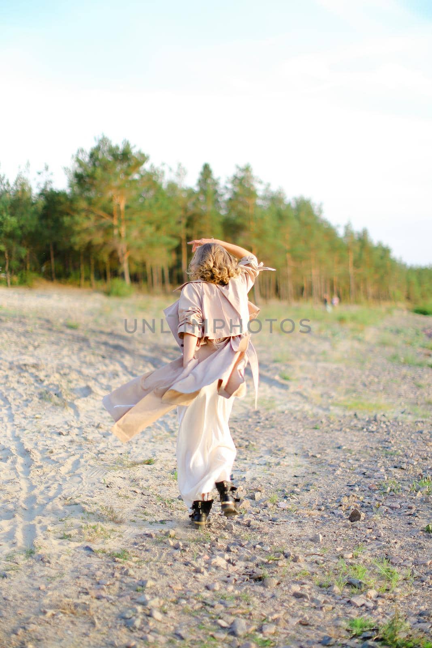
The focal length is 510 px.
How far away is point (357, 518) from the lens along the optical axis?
4.41m

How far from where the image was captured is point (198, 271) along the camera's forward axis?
4.14 m

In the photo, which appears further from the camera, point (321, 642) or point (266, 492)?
point (266, 492)

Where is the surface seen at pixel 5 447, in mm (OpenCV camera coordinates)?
(-2398, 1409, 5781)

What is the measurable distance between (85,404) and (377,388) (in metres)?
7.18

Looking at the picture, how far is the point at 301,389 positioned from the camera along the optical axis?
442 inches

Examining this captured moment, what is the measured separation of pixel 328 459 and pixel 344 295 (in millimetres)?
74297

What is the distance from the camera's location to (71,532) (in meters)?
3.84

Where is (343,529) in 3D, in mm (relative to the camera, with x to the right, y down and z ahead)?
(1059, 1705, 4203)

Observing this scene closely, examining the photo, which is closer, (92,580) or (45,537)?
(92,580)

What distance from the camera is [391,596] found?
3107 millimetres

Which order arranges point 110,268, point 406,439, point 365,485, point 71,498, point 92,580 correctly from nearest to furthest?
point 92,580, point 71,498, point 365,485, point 406,439, point 110,268

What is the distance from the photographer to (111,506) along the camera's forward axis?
14.3 feet

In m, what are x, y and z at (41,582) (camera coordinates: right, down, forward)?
(-1.06, 1.57, 3.08)

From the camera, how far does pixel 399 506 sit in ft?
15.5

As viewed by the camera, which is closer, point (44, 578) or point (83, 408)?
point (44, 578)

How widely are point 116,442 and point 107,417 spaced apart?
3.47ft

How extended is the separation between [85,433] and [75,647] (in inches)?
170

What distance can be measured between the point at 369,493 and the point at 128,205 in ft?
85.2

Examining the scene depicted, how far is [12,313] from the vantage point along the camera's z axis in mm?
13664

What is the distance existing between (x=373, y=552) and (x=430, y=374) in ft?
39.0

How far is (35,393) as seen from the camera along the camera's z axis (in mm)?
7758

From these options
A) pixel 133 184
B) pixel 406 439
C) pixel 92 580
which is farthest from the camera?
pixel 133 184
